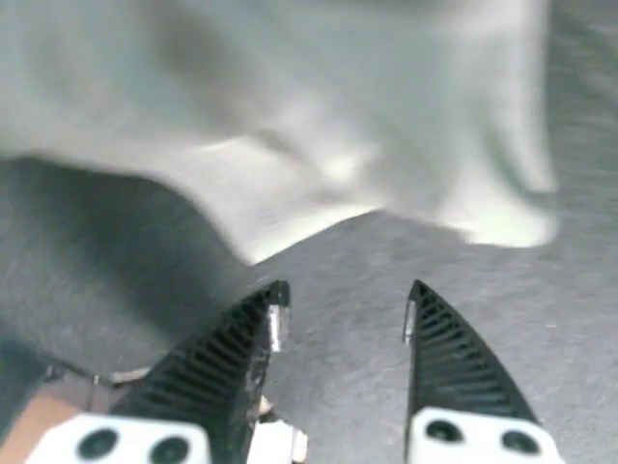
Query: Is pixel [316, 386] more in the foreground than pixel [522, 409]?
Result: no
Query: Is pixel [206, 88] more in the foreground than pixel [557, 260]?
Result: yes
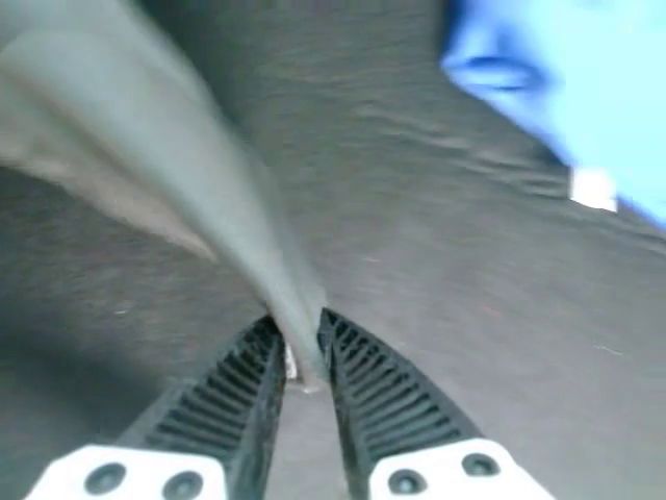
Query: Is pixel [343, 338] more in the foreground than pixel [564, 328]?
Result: yes
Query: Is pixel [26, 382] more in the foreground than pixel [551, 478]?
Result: yes
